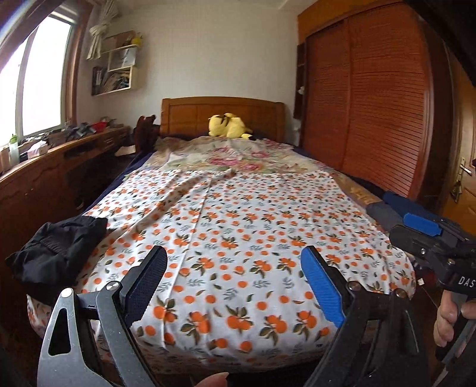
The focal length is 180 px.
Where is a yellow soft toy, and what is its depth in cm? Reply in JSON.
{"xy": [228, 125], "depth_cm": 168.1}
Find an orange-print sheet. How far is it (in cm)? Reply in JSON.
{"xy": [233, 304], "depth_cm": 29.2}
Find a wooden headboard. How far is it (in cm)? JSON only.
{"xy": [186, 117], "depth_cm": 175.5}
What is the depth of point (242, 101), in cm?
179.4
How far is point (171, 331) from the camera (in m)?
0.23
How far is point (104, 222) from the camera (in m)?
0.45
